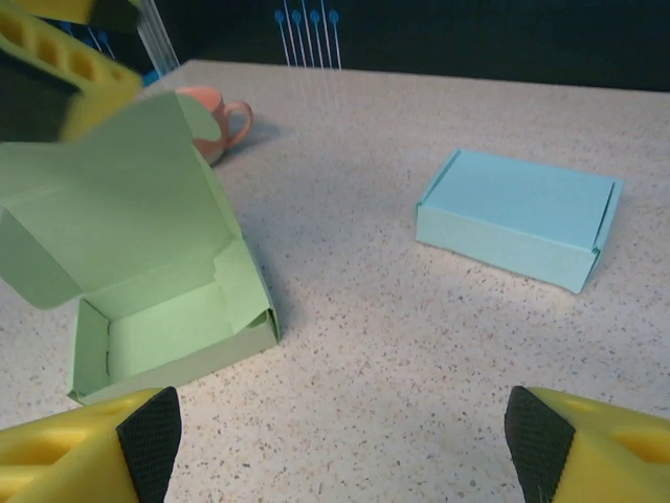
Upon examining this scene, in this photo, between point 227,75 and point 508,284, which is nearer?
point 508,284

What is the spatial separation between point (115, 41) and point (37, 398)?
74.8cm

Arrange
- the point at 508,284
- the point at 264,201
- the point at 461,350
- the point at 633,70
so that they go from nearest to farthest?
the point at 461,350 → the point at 508,284 → the point at 264,201 → the point at 633,70

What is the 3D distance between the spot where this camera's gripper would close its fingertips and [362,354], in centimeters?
23.7

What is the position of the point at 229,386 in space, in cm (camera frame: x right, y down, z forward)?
(-8.4, 10.3, 32.3)

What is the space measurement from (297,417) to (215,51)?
79.1cm

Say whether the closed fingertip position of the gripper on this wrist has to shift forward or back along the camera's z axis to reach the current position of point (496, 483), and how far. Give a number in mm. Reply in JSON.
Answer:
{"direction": "forward", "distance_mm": 156}

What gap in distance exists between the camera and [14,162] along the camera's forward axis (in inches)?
10.56

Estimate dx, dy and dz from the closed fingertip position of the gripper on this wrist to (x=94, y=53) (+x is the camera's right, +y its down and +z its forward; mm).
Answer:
(-96, -114, 66)

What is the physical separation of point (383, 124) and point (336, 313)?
322mm

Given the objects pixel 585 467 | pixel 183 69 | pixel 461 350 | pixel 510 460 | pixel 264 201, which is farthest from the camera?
pixel 183 69

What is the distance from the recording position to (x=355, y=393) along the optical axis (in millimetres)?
303

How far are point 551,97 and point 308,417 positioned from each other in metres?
0.524

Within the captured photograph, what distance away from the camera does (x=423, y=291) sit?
35.9cm

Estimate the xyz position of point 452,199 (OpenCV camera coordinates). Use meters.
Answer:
(0.106, -0.051, 0.373)

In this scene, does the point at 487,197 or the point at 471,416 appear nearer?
the point at 471,416

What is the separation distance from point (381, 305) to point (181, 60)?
81.5 centimetres

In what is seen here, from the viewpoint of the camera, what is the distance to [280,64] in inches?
30.64

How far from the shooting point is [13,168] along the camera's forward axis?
0.270 meters

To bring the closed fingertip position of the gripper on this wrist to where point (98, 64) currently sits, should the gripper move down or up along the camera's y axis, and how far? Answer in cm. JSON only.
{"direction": "up", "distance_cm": 11.0}

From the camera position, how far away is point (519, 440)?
0.087 m

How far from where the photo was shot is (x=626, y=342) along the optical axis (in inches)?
11.77

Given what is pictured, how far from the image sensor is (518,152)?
47.8 centimetres

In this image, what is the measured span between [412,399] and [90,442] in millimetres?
257

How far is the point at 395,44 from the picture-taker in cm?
65.0

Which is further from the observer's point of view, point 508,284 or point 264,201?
point 264,201

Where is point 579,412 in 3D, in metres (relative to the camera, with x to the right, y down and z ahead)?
(0.045, 0.029, 0.075)
